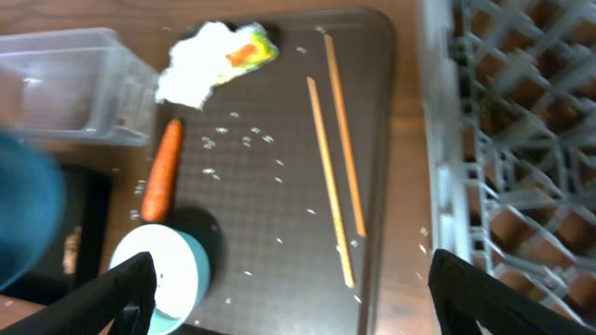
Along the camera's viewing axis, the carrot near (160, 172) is 383 millimetres out.
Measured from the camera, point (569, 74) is 277 millimetres away.
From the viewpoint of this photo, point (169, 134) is 396 millimetres away.
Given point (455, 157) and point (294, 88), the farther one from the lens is point (294, 88).
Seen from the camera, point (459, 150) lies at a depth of 221 millimetres.
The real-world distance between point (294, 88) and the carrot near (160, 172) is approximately 200 millimetres.
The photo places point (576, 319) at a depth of 256 millimetres.
